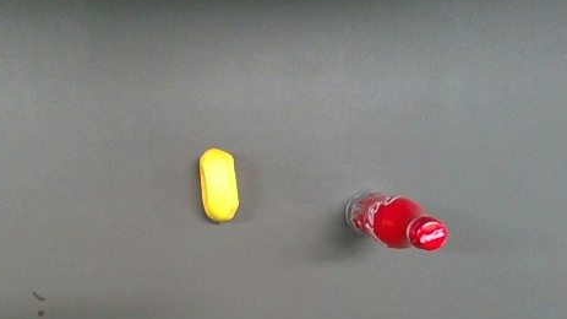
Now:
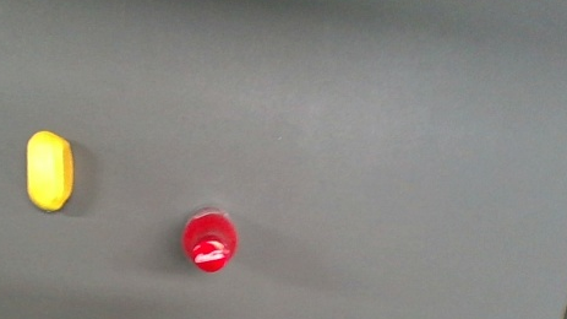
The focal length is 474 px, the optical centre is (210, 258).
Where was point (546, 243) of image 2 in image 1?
out of view
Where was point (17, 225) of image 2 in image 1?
[190, 239]
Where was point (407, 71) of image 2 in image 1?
[539, 31]
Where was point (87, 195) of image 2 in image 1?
[251, 201]
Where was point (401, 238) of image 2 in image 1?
[549, 192]
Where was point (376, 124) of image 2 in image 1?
[514, 87]
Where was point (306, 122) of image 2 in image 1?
[447, 97]
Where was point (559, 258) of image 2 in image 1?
out of view
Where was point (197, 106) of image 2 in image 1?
[343, 101]
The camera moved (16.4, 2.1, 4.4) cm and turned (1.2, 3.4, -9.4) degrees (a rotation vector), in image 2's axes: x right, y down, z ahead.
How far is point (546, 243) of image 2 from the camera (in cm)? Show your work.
Match in image 1: out of view, so can't triangulate
Depth ≈ 55.8 cm
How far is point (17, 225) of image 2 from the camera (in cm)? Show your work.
Match in image 1: (190, 239)
Lens distortion: small
With the camera's turn undone = (190, 239) rotated by (-1.2, -3.4, 9.4) degrees = (164, 244)
Parallax in x = 164 − 17 = 147 px
Pixels from centre = 164 − 210 = -46 px
Depth = (focal length × move right − pixels from centre × move ahead) / parallax = (474 × 16.4 − (-46) × 4.4) / 147 = (7773.6 − (-202.4)) / 147 = 7976 / 147 = 54.3 cm
